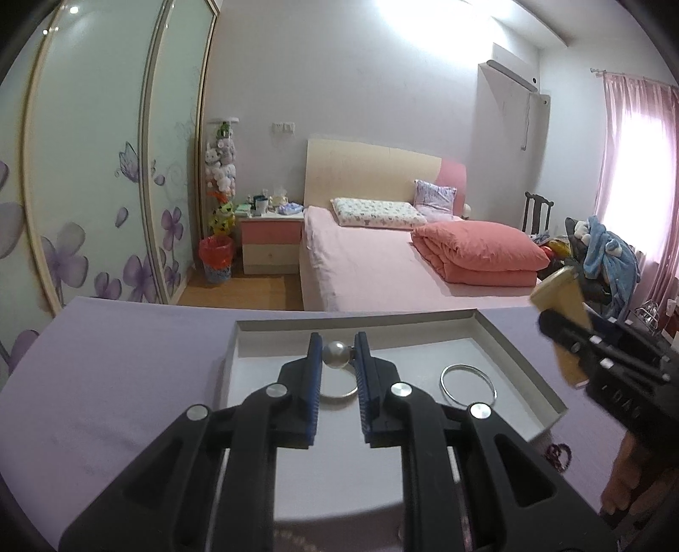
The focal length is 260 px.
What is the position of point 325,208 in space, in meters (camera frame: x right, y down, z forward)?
(-0.108, -0.555, 2.051)

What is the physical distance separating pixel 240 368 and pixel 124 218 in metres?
1.15

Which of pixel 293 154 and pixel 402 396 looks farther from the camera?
pixel 293 154

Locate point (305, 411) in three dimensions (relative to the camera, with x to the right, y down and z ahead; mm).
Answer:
(-10, 39, 68)

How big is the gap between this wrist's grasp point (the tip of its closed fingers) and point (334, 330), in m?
0.17

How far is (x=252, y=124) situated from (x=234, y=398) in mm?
2059

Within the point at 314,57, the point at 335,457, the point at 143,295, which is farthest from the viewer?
the point at 314,57

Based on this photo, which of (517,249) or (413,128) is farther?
(413,128)

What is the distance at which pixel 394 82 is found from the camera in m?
1.71

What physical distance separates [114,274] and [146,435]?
105.7cm

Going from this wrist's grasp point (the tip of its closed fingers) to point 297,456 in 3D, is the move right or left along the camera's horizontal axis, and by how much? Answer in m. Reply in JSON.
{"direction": "left", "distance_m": 0.033}

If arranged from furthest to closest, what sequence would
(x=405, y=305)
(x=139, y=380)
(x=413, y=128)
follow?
1. (x=413, y=128)
2. (x=405, y=305)
3. (x=139, y=380)

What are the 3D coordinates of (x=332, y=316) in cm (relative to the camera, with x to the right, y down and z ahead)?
(-0.7, 4.6, 30.1)

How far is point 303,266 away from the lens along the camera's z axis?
5.238ft

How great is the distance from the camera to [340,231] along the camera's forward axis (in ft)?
5.28

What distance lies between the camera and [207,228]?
6.302 feet

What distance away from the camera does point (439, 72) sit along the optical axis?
1687mm

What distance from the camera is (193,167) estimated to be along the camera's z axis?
1.65 metres

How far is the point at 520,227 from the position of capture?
2510mm

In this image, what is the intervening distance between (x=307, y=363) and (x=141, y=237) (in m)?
1.42

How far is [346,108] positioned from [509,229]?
1.50 metres

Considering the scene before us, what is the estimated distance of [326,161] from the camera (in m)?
1.90

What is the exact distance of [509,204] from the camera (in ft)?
7.88

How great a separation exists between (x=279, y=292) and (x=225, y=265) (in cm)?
44.2

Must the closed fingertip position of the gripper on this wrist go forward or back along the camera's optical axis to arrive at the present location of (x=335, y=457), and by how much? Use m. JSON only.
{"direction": "forward", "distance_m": 0.044}

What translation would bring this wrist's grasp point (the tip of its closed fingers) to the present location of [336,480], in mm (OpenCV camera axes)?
(-1, 121, 26)
